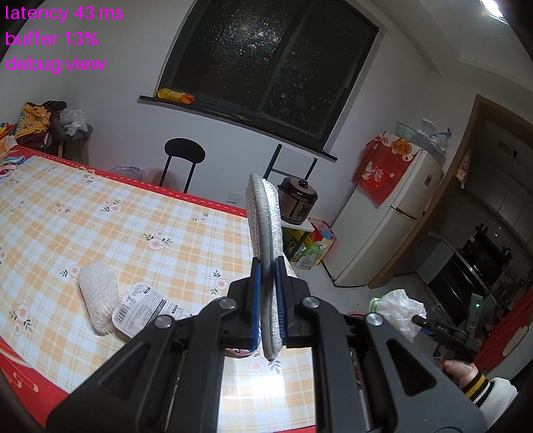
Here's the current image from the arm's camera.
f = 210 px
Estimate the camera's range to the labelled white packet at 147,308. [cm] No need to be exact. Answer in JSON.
{"answer_cm": 25}
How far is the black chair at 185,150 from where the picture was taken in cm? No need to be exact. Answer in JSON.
{"answer_cm": 103}
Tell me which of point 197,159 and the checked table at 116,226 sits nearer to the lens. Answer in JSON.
{"answer": "checked table at 116,226"}
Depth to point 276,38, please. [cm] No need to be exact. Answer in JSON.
{"answer_cm": 108}
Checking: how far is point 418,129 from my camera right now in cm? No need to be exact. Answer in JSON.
{"answer_cm": 124}
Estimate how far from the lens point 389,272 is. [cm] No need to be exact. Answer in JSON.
{"answer_cm": 177}
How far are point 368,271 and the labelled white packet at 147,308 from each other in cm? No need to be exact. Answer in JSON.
{"answer_cm": 187}
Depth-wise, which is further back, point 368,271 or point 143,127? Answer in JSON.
{"answer": "point 368,271"}
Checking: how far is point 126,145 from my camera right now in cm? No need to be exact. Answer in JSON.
{"answer_cm": 112}
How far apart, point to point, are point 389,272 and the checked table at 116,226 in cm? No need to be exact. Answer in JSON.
{"answer_cm": 220}
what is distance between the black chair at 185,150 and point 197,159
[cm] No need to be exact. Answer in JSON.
{"answer_cm": 9}
